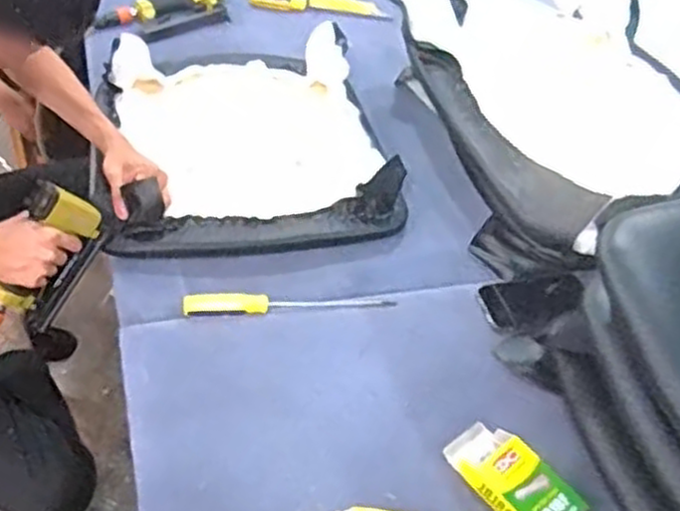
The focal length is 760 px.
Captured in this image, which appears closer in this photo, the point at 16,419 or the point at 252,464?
the point at 252,464

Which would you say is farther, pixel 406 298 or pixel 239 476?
pixel 406 298

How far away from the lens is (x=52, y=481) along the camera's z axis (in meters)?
1.06

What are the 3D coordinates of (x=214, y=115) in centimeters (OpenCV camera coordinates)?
(-22.3, -24.4, 133.2)

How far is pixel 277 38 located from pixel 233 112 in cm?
36.2

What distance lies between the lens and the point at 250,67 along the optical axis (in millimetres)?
1419

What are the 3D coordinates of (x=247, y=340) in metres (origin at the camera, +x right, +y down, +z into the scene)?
(-0.127, 0.115, 1.016)

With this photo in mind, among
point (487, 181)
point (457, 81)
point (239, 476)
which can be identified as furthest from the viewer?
point (457, 81)

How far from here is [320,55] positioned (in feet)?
4.57

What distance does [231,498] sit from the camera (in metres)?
0.86

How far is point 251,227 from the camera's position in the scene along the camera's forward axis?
1142 mm

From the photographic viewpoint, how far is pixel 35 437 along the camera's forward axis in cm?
107.2

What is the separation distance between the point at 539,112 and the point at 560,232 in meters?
0.33

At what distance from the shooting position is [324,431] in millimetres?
945

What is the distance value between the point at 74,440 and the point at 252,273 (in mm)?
366

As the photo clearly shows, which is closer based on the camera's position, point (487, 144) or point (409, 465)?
point (409, 465)

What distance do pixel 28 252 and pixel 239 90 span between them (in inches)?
21.73

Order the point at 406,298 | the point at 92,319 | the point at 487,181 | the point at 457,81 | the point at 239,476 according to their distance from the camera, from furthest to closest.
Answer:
the point at 92,319, the point at 457,81, the point at 487,181, the point at 406,298, the point at 239,476

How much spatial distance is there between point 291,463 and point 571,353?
41.8cm

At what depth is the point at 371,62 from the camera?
1572 millimetres

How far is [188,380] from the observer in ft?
3.10

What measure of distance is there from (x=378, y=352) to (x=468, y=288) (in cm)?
20.0

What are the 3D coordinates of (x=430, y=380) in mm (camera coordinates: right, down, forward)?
(120, 170, 1051)
